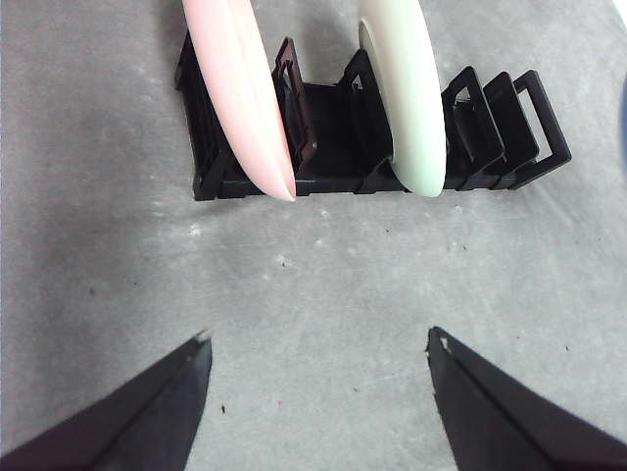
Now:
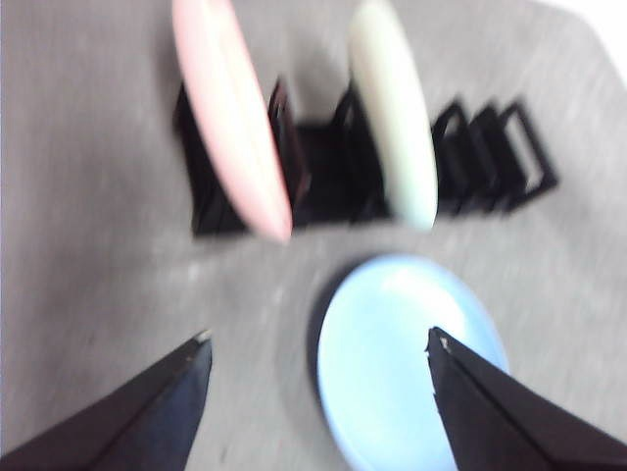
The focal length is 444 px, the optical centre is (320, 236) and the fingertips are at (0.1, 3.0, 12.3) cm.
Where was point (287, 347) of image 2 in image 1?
[288, 311]
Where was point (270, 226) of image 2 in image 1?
[274, 189]
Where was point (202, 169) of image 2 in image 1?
[205, 129]
